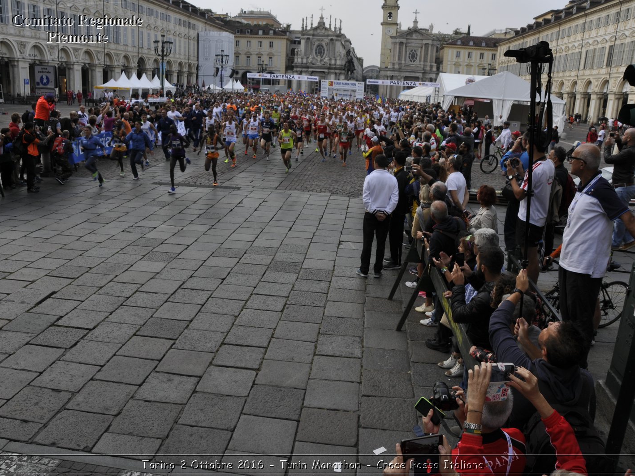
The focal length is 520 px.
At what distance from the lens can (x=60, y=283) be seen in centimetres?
622

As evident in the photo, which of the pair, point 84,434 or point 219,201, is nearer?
point 84,434

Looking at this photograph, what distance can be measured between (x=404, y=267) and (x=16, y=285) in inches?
178

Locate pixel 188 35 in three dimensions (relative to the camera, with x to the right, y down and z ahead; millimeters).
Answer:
(-16755, -26299, 67488)

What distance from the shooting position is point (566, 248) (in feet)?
13.8

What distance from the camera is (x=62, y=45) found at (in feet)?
137

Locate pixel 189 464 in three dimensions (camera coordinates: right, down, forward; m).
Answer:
(-0.82, 1.44, 3.31)

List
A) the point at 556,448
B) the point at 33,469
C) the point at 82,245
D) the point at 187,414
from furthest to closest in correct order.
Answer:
the point at 82,245, the point at 187,414, the point at 33,469, the point at 556,448

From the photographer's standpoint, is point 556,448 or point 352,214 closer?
point 556,448

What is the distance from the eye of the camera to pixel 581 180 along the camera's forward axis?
418cm

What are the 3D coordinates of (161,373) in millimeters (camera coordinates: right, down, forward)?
(-1306, 1136, 4365)

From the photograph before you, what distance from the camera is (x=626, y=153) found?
718cm

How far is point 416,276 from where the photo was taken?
681 cm

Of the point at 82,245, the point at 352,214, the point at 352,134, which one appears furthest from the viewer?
the point at 352,134

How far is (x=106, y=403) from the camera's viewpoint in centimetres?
391

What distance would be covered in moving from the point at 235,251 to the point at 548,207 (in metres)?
4.30

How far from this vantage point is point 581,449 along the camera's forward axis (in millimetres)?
2344

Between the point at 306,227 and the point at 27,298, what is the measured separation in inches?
188

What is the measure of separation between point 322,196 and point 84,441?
911 cm

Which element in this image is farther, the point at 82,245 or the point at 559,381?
the point at 82,245

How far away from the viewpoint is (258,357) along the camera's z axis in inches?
185

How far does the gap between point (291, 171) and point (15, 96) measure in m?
32.4

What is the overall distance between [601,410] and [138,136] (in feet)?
36.5
